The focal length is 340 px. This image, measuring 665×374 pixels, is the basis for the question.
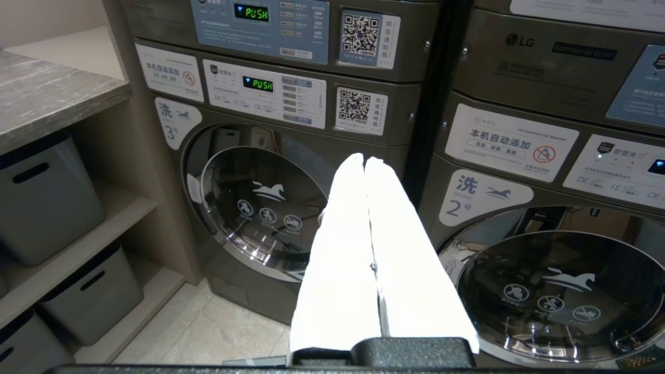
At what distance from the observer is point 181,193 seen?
105.8cm

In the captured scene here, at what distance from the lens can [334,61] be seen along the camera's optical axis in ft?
2.04

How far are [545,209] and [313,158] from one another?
0.48 m

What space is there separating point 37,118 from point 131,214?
1.513ft

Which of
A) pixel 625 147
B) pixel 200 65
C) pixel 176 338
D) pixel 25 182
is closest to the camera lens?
pixel 625 147

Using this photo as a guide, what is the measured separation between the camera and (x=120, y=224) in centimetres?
109.5

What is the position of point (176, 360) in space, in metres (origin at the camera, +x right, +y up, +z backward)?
(-0.533, -0.591, -1.165)

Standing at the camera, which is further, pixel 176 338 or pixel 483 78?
pixel 176 338

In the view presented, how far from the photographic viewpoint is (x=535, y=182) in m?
0.61

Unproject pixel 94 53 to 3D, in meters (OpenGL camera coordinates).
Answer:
(-0.709, 0.408, -1.019)

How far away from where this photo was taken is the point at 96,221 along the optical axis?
105.4cm

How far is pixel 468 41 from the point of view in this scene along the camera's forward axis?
1.775ft

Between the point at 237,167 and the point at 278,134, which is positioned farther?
the point at 237,167

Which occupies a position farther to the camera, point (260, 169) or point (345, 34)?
point (260, 169)

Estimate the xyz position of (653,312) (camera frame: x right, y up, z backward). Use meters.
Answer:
(0.665, -0.254, -0.690)

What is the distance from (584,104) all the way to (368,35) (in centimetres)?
35.3

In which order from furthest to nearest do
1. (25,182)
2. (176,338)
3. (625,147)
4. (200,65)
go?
(176,338) → (25,182) → (200,65) → (625,147)

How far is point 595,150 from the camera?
0.54 metres

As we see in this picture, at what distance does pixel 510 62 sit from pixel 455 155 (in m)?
0.19

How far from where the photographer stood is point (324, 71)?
2.105 feet

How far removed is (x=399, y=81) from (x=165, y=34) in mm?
503

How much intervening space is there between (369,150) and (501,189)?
0.27 meters

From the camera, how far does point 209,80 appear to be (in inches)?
29.37
